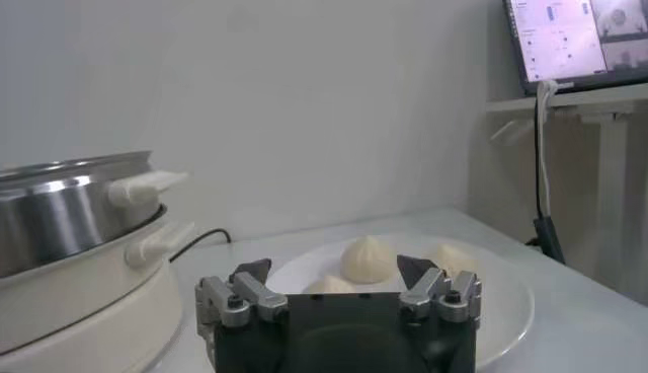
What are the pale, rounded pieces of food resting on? A white plate
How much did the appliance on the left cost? I can't tell its price from the photo.
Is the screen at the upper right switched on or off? The screen is switched on.
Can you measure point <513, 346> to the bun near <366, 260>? Around 0.216 meters
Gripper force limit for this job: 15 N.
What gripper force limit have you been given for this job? 15 N
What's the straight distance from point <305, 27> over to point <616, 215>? Around 0.656 meters
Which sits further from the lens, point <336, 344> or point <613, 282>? Point <613, 282>
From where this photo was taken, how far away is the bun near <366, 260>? Around 0.472 meters
